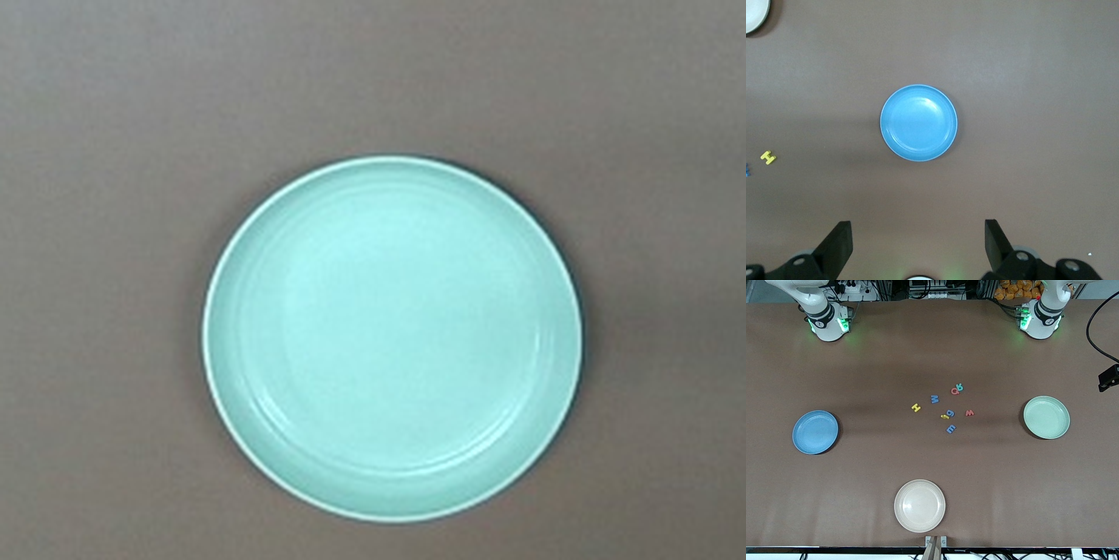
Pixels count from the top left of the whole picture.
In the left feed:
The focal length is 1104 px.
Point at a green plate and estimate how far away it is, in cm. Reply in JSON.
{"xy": [392, 342], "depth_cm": 60.3}
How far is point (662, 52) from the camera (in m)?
0.57
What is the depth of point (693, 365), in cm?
60.1
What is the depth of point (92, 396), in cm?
62.2
